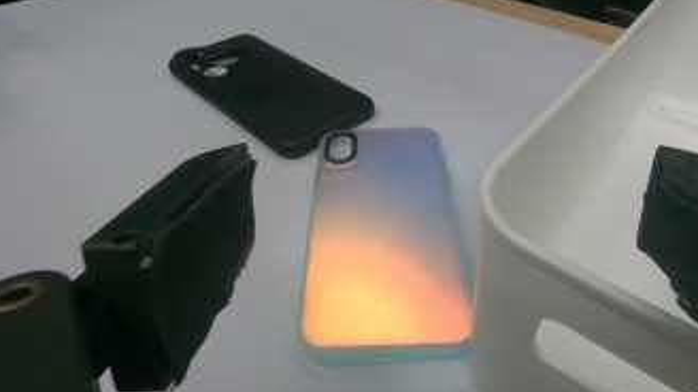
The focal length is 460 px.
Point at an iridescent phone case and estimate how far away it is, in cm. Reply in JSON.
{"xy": [388, 237], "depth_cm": 23.0}
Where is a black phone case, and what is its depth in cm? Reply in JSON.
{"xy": [269, 92], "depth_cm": 32.3}
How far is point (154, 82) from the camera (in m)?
0.353
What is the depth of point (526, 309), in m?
0.116
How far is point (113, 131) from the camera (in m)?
0.301
